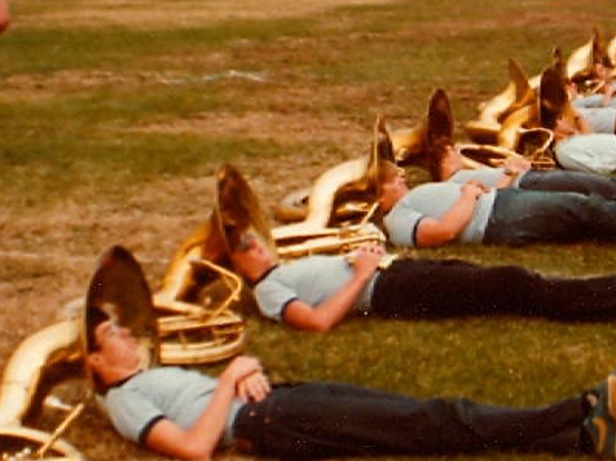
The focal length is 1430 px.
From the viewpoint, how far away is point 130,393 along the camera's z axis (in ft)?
17.7

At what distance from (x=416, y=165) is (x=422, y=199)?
156 centimetres

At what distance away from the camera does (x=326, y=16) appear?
2568cm

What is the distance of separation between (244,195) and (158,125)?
6693 mm

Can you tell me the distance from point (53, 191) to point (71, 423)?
487 cm

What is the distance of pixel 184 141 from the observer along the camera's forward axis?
40.2 ft

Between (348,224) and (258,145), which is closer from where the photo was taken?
(348,224)

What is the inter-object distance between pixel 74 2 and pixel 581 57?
19.1 metres

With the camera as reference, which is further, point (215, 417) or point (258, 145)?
point (258, 145)

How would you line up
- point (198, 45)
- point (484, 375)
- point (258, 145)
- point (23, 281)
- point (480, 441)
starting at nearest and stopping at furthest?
1. point (480, 441)
2. point (484, 375)
3. point (23, 281)
4. point (258, 145)
5. point (198, 45)

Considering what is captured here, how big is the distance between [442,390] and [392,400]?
2.19 feet

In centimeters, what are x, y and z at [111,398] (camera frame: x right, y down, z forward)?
(-72, 62, 541)

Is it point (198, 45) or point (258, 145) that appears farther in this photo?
point (198, 45)

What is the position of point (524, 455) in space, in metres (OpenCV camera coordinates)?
(0.77, 0.81, 5.11)

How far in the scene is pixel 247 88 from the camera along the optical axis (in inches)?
623

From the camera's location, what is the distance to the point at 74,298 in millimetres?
7456

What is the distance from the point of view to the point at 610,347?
20.7 ft

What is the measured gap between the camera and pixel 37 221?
9326 mm

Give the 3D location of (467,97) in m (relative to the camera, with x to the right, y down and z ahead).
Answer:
(1.65, -1.38, 14.78)

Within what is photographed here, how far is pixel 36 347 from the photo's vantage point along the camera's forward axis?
549cm

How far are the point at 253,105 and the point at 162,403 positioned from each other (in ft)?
30.3

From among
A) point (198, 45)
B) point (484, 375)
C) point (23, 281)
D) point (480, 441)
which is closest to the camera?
point (480, 441)

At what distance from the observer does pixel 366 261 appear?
6.46 meters
